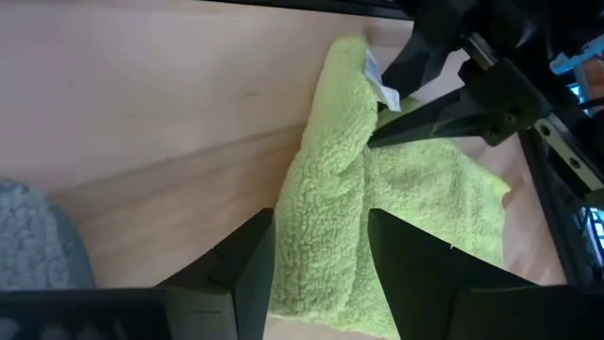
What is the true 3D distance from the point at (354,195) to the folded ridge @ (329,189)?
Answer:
1.5 cm
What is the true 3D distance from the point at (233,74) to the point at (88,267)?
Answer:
9.1 cm
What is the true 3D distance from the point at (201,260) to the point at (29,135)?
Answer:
6.7 cm
